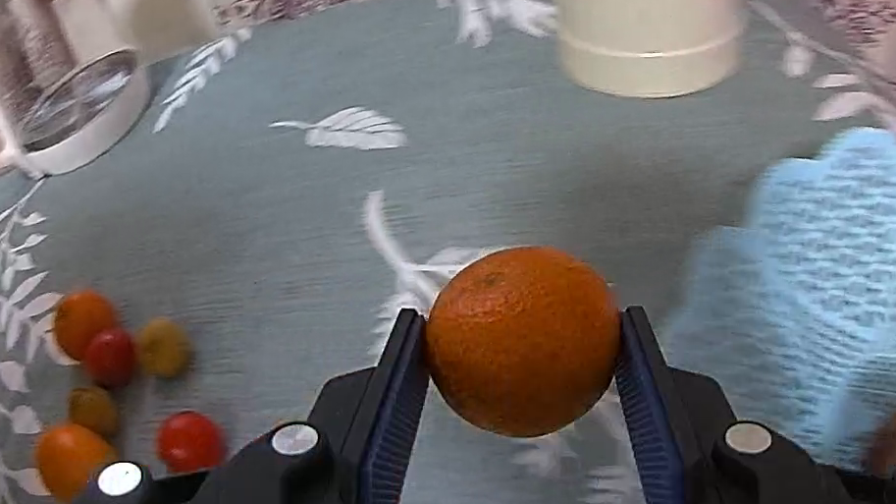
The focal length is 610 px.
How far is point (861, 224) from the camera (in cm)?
20.8
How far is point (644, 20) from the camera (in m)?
0.33
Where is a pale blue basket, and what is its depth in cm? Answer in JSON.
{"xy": [883, 273], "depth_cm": 20.5}
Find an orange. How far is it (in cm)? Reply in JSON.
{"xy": [524, 330], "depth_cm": 10.4}
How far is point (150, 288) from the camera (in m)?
0.28
